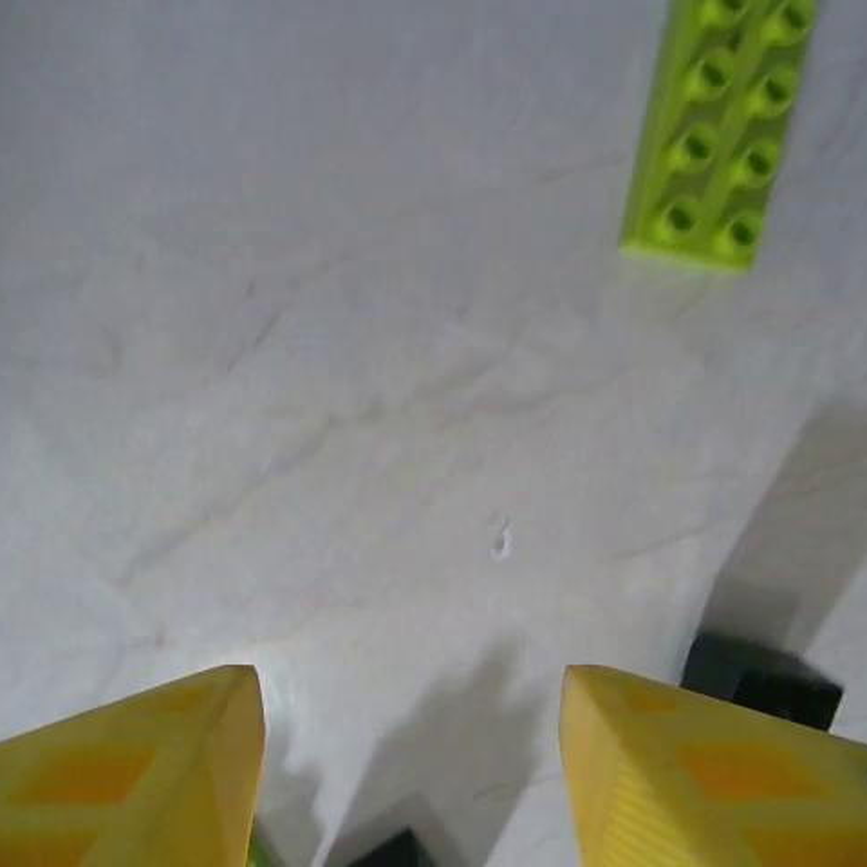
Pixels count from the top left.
Say someone nudges the studs-up black cube at (763, 678) straight away from the middle of the picture. Would it slide right or left?
right
Suppose the arm on whichever side of the frame is closer handles the lime-green brick at (727, 82). Is that the right-side arm?
yes
